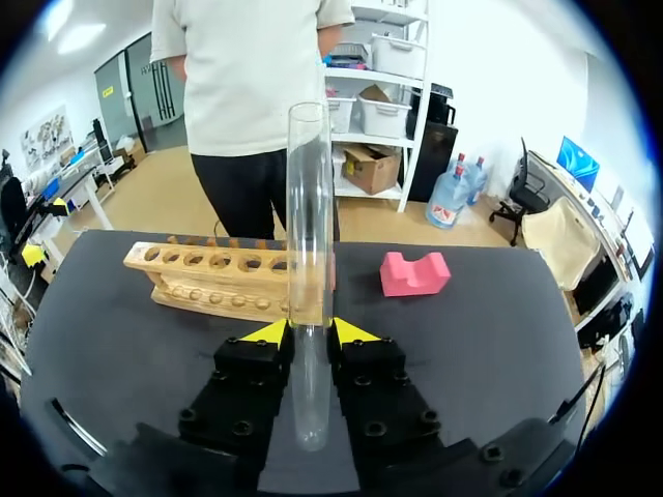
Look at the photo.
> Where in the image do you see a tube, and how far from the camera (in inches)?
(309, 207), 3.9 inches
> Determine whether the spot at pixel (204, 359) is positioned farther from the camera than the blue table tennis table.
I can't find the blue table tennis table in this picture.
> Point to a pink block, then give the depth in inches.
(414, 272), 10.1 inches
